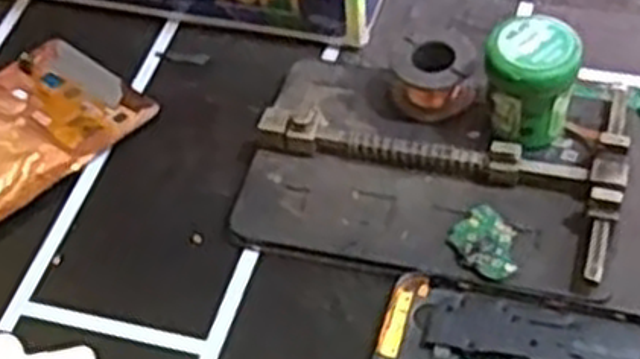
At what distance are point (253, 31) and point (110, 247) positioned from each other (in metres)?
0.116

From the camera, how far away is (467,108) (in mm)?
394

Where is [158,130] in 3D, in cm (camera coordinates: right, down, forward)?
(-6.2, -1.9, 40.7)

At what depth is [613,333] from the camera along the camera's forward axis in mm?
331

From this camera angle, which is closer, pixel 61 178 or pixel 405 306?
pixel 405 306

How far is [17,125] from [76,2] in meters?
0.076

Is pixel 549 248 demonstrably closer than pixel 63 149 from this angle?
Yes

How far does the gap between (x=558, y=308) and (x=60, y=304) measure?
0.166 meters

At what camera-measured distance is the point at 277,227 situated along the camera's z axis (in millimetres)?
368

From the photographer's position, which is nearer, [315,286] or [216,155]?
[315,286]

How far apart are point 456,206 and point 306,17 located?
0.349 feet

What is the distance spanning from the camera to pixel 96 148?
400 millimetres

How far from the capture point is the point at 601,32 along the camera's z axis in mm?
428

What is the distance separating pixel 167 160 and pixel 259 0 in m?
0.077

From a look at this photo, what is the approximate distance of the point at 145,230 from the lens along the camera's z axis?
1.229ft

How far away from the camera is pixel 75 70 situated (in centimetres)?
42.8

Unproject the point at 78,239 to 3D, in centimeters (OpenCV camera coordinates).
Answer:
(-8.6, 2.1, 37.6)

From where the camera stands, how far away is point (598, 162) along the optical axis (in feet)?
1.179

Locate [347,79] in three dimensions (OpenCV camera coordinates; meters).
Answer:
(0.010, -0.038, 0.407)

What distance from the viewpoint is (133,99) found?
416 mm
